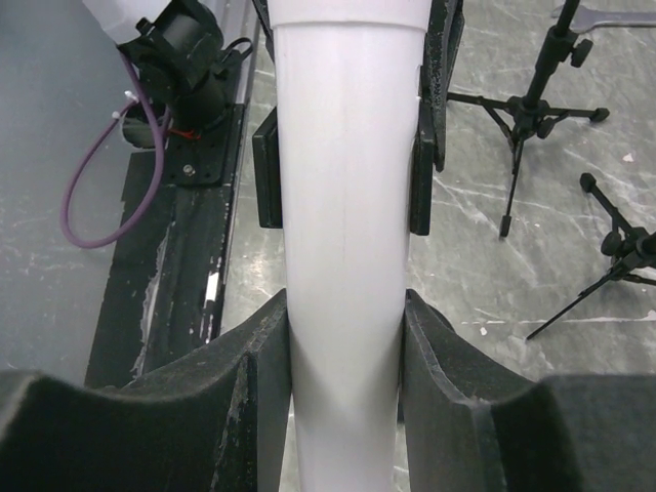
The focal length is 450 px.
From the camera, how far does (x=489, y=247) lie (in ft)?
1.449

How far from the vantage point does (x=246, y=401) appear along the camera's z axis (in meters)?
0.084

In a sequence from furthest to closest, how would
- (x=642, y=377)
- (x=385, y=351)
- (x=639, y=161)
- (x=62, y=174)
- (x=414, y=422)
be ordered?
(x=62, y=174) > (x=639, y=161) > (x=385, y=351) > (x=414, y=422) > (x=642, y=377)

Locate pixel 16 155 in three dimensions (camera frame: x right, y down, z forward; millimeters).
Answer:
(-377, -110, 569)

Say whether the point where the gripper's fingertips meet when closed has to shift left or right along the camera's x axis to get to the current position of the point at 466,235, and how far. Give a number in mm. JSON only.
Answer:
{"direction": "right", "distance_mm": 137}

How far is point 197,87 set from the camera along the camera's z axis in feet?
1.571

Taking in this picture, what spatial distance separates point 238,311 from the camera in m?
0.453

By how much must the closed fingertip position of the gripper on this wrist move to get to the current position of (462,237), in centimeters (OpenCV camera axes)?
(13.3, -2.7, 30.1)

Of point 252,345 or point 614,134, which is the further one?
point 614,134

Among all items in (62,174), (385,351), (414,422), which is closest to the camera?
(414,422)

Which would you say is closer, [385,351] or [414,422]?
[414,422]

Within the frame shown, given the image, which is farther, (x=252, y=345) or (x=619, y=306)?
(x=619, y=306)

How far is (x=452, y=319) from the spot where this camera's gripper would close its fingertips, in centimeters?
29.7

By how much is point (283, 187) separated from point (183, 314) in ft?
1.261

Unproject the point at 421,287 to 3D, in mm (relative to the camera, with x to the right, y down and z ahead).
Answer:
(94, 41, 436)

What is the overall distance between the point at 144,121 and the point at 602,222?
538mm

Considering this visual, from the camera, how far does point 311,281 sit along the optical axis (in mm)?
108

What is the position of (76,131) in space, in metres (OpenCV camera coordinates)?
(-0.308, -0.141, 0.570)

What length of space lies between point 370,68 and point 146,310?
0.430 meters

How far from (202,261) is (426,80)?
0.378 m

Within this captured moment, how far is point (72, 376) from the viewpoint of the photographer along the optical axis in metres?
0.446

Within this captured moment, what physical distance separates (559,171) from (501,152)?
0.213 ft

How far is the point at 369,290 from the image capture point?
10.7cm

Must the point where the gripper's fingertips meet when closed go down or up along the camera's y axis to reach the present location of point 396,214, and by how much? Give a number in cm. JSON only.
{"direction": "up", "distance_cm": 2.5}

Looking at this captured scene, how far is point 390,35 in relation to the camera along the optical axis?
3.49 inches

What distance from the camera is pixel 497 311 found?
416 millimetres

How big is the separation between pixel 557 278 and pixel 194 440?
1.424 ft
